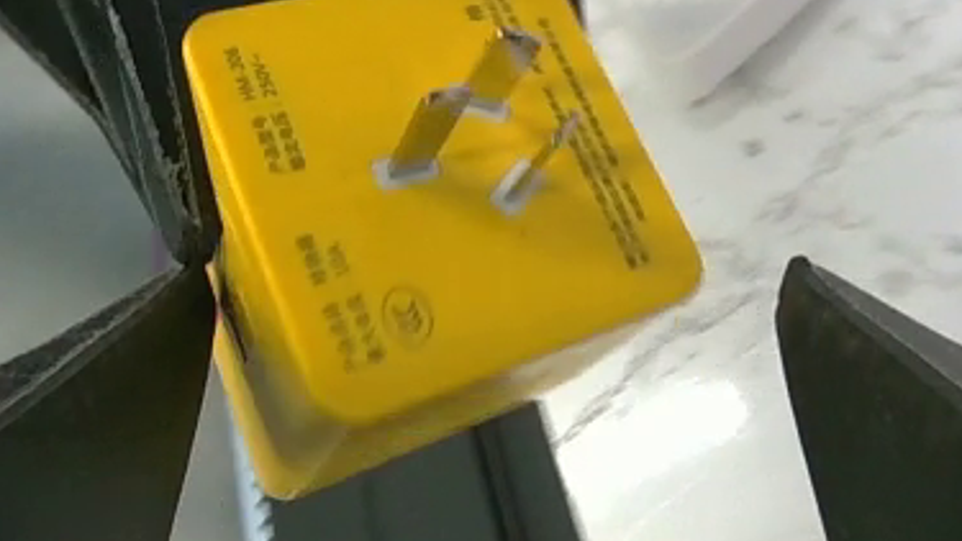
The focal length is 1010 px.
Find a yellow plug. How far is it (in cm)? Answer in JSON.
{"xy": [450, 214], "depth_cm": 13.3}
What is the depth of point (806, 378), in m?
0.135
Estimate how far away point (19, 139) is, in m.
0.702
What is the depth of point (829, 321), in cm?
12.6
